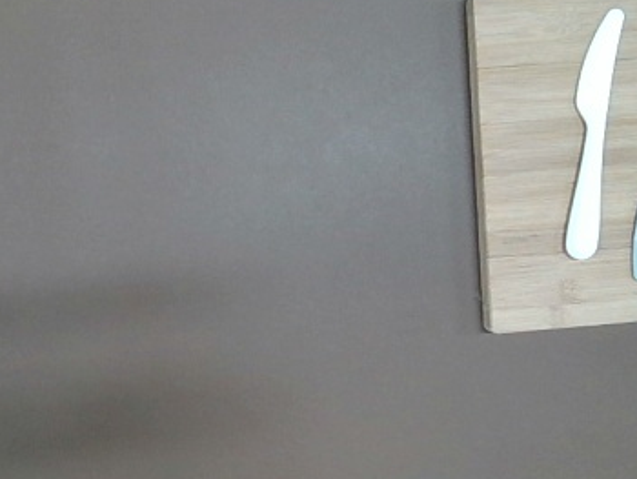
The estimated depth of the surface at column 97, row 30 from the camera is 0.48 meters.
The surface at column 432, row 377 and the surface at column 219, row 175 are 0.21 meters apart.
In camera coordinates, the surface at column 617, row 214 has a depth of 0.52 meters.
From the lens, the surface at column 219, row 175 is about 0.49 meters away.
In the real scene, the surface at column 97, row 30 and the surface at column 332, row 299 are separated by 0.25 meters, point to point.
